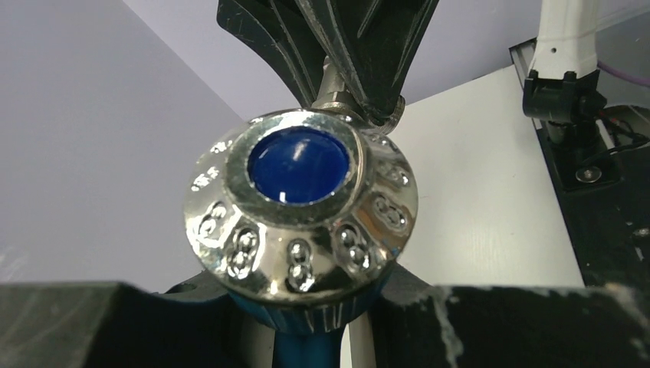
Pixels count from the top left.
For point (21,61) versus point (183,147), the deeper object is point (183,147).
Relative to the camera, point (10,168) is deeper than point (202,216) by 47.2 centimetres.
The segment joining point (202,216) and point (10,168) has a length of 68.4 centimetres.
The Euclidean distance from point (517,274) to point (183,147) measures 75.3 centimetres.
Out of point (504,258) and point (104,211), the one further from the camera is point (104,211).
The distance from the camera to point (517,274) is 47.0 centimetres.
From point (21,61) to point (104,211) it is 29.2 centimetres.
